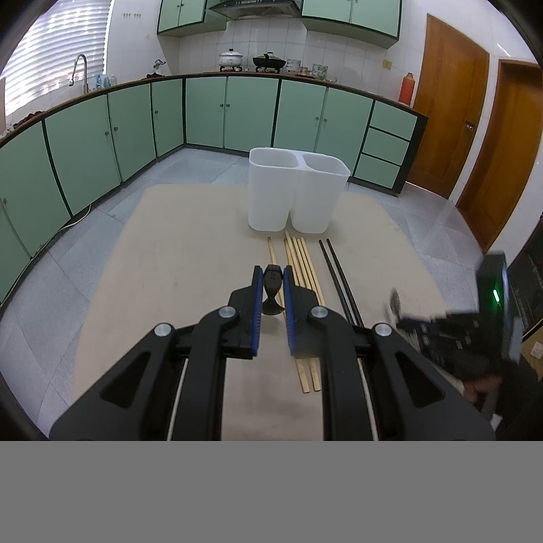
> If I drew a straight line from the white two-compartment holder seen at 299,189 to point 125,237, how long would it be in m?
0.305 meters
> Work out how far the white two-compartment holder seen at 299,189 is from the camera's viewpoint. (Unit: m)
0.304 meters
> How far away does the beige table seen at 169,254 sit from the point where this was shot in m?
0.288 meters
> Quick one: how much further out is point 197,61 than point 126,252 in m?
1.553 meters
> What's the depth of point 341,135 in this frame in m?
1.486 meters
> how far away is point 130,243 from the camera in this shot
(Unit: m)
0.291 meters
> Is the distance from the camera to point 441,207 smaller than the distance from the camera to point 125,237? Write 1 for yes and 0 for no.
0
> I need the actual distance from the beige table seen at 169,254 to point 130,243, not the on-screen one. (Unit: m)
0.084 meters
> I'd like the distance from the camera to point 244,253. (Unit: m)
0.311 meters
